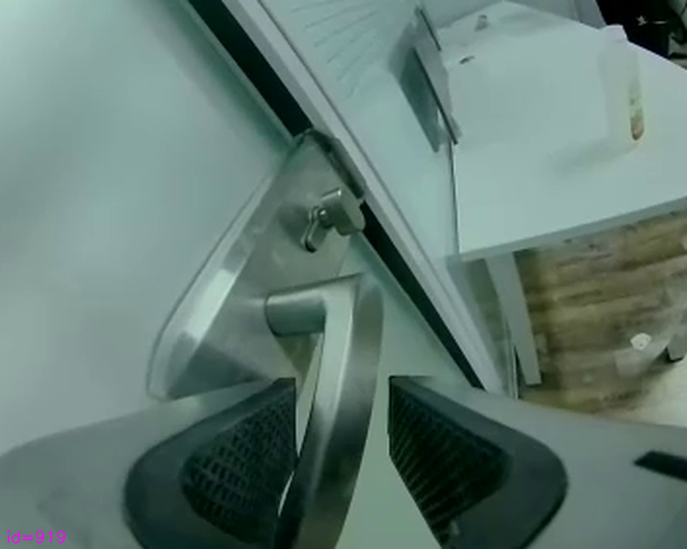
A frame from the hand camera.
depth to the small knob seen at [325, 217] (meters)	0.169
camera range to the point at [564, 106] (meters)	0.513
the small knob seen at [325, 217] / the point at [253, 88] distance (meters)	0.110
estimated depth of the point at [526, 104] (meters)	0.591
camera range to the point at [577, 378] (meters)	0.799
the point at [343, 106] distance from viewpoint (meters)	0.210
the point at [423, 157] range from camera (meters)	0.508
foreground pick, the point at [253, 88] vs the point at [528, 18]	point at [253, 88]
